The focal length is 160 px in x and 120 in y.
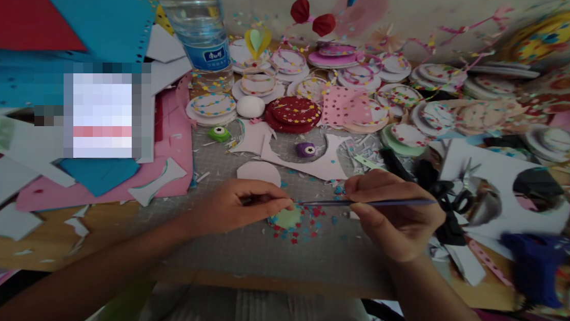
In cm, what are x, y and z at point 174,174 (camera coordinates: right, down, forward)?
(-16.3, 2.8, 22.4)

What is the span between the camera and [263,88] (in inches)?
10.63

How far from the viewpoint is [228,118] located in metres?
0.260

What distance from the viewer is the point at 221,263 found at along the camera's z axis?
0.712 ft

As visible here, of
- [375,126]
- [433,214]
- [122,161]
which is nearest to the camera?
[433,214]

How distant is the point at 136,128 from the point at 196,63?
0.501 ft

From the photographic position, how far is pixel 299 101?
0.276m

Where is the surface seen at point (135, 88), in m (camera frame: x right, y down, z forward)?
(-0.211, -0.135, 0.197)

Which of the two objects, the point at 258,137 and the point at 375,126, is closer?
the point at 258,137

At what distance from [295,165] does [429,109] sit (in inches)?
10.84

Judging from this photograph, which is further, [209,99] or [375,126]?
[375,126]

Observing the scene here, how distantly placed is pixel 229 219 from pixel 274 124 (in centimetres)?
19.2

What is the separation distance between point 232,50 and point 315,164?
308 mm

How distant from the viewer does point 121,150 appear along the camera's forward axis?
0.200m

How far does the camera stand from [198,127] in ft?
0.836

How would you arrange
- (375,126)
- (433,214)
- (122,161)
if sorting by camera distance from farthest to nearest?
(375,126)
(122,161)
(433,214)

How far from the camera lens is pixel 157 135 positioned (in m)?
0.236

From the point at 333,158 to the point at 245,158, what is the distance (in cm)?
14.6

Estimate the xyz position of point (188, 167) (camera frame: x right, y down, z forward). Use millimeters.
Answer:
(-147, 14, 232)

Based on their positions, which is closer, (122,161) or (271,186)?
(271,186)

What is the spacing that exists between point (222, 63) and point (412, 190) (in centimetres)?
29.4

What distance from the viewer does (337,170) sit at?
28.1 centimetres

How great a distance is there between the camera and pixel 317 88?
0.295 m
